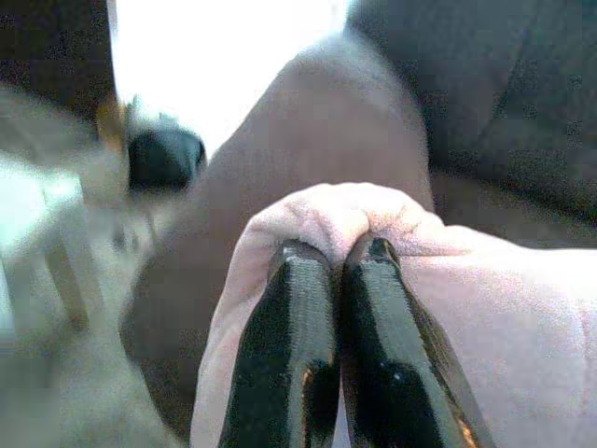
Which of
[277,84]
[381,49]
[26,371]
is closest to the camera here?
[277,84]

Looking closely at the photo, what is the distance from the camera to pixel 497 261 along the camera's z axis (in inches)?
4.24

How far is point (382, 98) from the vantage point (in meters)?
0.50

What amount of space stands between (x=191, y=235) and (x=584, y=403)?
0.780ft

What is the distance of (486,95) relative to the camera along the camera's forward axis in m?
0.60

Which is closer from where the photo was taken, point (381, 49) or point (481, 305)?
point (481, 305)

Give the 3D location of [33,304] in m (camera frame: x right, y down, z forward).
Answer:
(-0.584, 0.187, 0.817)

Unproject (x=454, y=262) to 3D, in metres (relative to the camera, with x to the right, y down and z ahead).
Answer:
(0.045, 0.012, 0.108)

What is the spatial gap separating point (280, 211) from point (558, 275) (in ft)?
0.26

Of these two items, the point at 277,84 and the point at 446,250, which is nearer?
the point at 446,250

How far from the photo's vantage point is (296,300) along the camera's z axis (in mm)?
64

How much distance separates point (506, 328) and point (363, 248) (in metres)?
0.05

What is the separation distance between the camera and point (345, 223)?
3.59 inches

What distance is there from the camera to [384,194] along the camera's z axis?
0.11 metres

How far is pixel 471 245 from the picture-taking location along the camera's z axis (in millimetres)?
112

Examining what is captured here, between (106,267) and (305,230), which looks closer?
(305,230)

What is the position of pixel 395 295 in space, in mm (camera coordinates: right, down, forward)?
(17, 13, 66)

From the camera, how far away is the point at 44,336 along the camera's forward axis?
0.80m

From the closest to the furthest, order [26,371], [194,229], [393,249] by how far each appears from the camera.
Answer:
[393,249]
[194,229]
[26,371]

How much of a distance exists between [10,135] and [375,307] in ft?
4.08

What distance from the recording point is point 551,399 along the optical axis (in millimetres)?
91

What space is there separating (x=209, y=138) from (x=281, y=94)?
0.49 metres
